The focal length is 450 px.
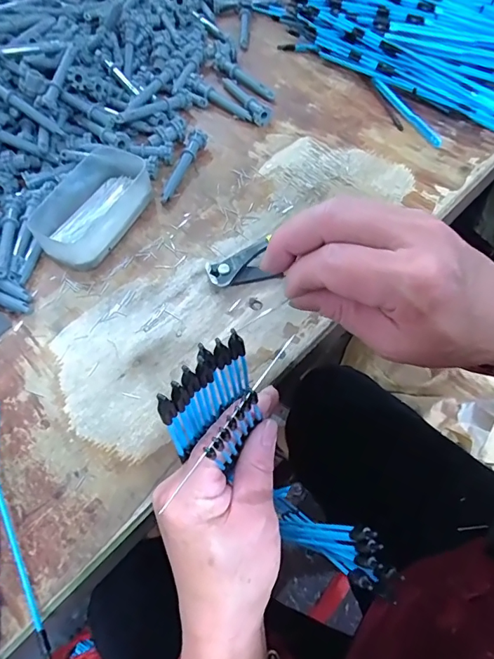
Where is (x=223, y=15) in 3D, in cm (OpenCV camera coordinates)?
(-3.4, -45.0, 64.0)

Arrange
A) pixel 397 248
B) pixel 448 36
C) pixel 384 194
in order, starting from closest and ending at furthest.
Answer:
pixel 397 248 < pixel 384 194 < pixel 448 36

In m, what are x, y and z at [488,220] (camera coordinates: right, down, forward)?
(0.524, -0.236, 0.971)

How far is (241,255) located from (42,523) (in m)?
0.25

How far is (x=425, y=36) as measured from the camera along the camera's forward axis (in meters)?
0.52

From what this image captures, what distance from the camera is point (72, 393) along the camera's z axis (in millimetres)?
343

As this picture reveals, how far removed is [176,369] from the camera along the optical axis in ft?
1.15

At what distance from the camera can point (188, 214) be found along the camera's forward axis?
1.428 ft

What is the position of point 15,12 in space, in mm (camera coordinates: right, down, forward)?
(-305, -416, 587)

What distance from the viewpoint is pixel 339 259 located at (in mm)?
187

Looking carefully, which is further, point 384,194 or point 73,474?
point 384,194

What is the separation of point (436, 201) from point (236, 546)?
0.36 m

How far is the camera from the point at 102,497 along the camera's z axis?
301 mm

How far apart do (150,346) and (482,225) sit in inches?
35.25

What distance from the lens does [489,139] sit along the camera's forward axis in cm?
46.7

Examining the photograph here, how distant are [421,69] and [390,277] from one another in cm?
44.4

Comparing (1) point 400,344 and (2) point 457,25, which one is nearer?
(1) point 400,344

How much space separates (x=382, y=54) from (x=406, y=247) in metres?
0.45

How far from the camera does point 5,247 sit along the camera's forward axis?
40.8 centimetres

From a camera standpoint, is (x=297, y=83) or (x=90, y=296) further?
(x=297, y=83)

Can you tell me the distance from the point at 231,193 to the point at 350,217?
0.913 ft

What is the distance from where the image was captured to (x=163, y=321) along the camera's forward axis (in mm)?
375

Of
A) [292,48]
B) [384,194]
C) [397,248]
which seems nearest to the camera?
[397,248]
